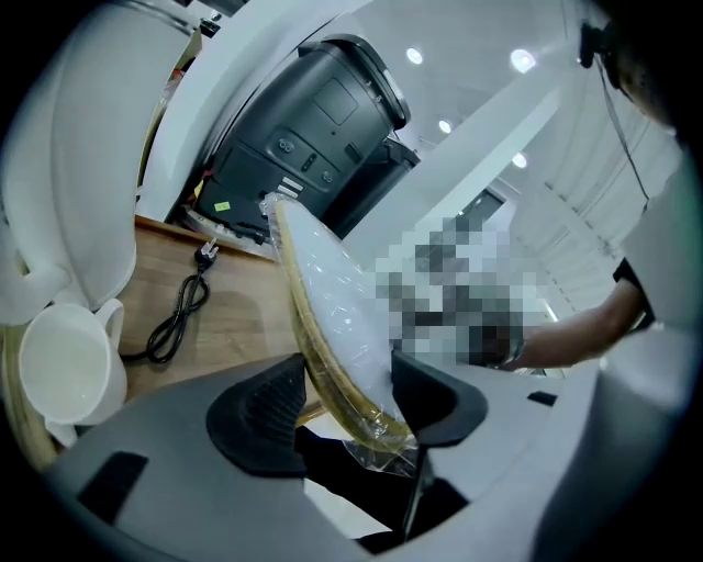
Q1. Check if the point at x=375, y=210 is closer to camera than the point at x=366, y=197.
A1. yes

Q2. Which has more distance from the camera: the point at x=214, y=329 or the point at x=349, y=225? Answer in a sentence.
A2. The point at x=349, y=225 is farther.

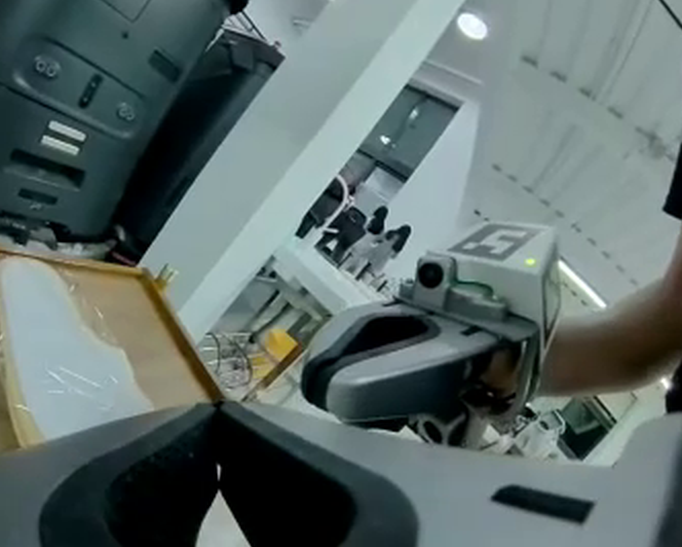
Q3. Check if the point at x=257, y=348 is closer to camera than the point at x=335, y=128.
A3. no

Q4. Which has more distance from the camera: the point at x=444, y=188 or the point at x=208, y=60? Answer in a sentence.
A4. The point at x=444, y=188 is farther.

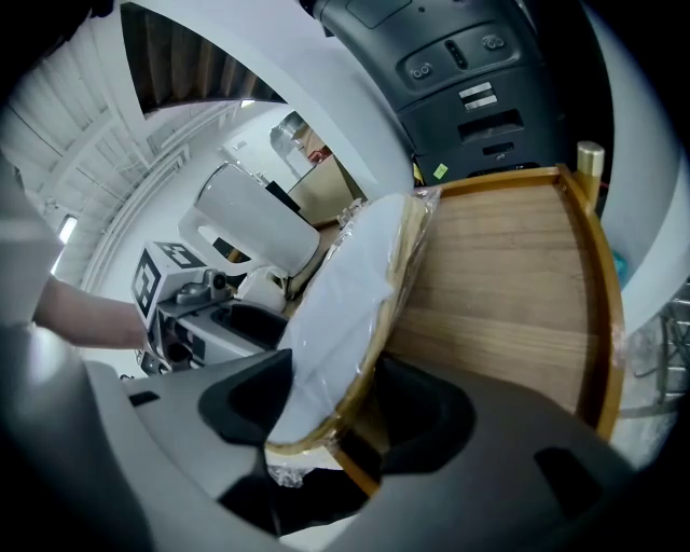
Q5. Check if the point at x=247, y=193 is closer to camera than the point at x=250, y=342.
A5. no

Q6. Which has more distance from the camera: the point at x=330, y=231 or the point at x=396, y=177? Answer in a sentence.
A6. The point at x=396, y=177 is farther.

